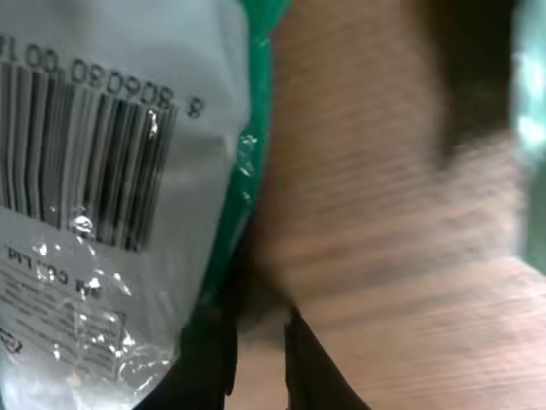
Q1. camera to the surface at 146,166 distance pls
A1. 6.7 centimetres

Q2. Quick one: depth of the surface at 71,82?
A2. 6.2 centimetres

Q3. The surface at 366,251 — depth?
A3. 8.5 centimetres

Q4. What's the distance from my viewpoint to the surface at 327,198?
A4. 8.1 centimetres

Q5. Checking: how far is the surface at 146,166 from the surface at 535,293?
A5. 8.8 centimetres

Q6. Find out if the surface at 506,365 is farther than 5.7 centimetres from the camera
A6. yes

